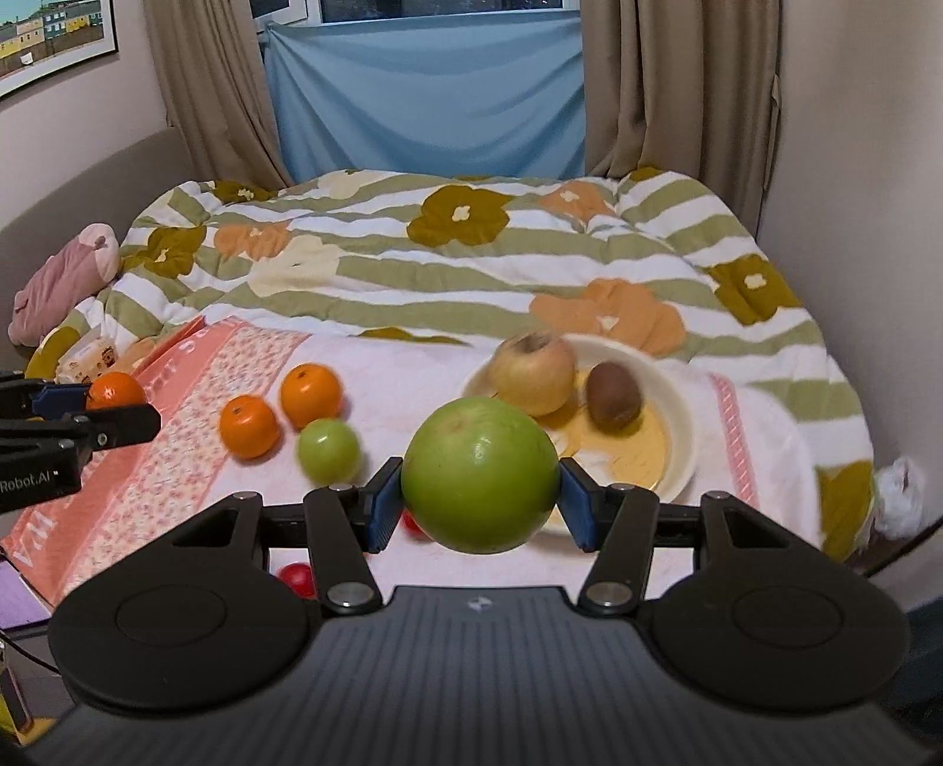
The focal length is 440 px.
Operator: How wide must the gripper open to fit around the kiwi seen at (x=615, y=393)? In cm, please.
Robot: approx. 4.9 centimeters
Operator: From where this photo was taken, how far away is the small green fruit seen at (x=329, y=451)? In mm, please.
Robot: approx. 307 millimeters
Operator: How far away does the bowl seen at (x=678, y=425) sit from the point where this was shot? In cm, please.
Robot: approx. 33.2 centimeters
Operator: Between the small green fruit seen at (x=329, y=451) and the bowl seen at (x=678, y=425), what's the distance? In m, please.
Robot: approx. 0.275 meters
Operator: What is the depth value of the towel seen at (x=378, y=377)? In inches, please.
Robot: approx. 16.6 inches
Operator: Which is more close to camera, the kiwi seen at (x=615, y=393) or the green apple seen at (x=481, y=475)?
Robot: the green apple
